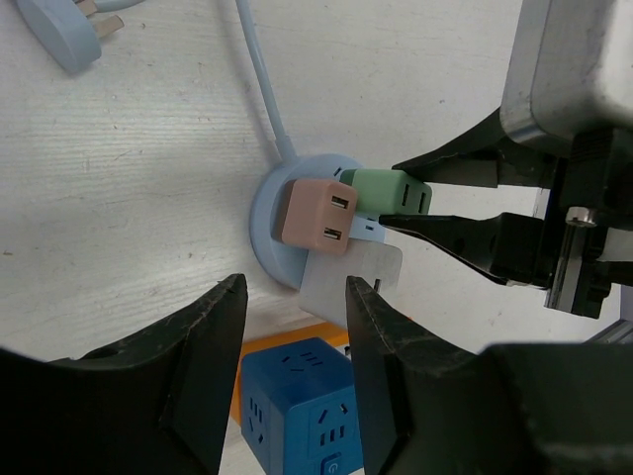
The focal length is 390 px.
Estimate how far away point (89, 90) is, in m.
0.21
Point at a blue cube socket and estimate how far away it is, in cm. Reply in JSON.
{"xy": [300, 418], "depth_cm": 19.5}
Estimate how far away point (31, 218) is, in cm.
20.5
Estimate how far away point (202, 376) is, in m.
0.10
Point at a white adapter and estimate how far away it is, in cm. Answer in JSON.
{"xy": [374, 261], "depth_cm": 22.4}
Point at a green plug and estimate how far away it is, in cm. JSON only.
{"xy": [388, 192], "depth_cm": 21.8}
